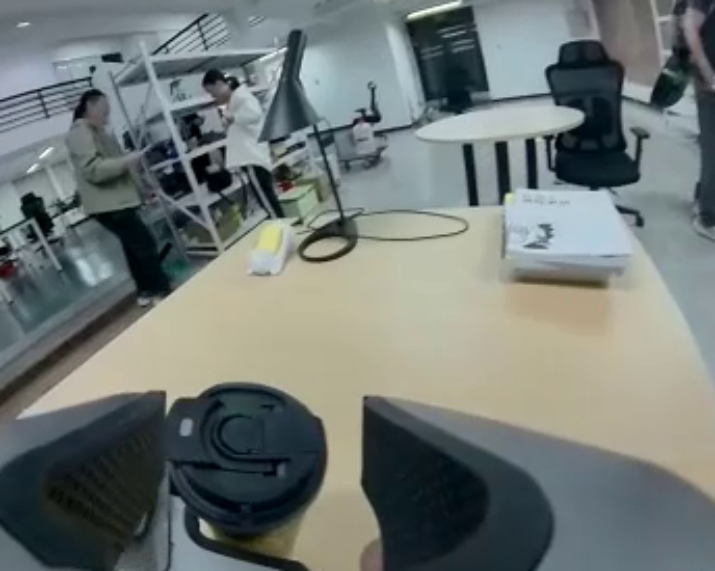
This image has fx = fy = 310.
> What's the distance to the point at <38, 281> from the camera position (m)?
That's 2.33 metres.
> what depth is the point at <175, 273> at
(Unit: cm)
About 247 centimetres from the camera.
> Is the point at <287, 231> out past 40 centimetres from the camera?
yes
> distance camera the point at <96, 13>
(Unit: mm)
I'd estimate 1484 millimetres.
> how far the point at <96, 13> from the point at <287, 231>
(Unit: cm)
I'd say 311 centimetres.
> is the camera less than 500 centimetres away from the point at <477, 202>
yes
